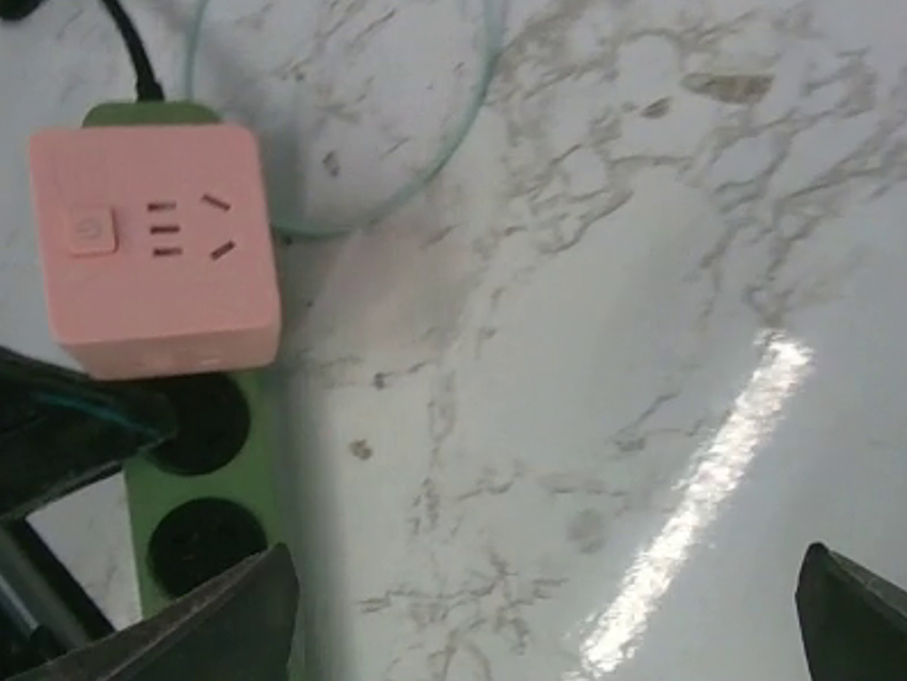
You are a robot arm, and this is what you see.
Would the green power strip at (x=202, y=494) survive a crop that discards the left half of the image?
no
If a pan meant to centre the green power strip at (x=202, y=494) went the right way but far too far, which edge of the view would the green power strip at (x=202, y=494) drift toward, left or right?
right
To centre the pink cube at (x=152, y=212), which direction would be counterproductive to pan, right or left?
right
